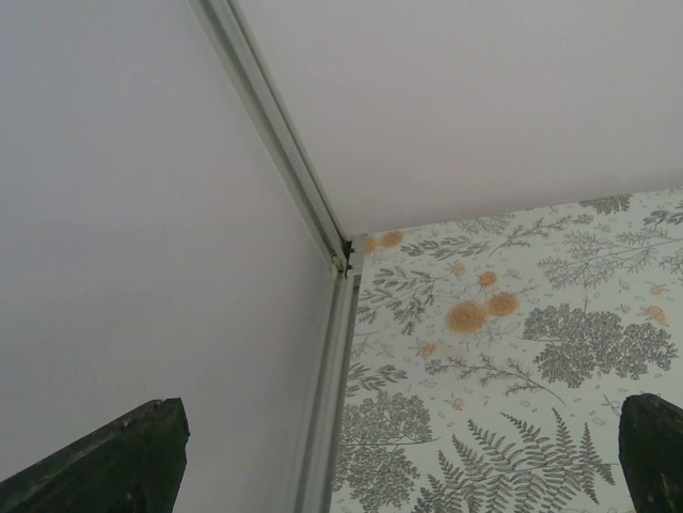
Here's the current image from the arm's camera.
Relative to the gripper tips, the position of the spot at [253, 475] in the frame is lower.
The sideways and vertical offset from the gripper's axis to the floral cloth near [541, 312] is 143 millimetres right and 173 millimetres down.
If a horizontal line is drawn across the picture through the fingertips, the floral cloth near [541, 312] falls above it.
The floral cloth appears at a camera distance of 458 millimetres.
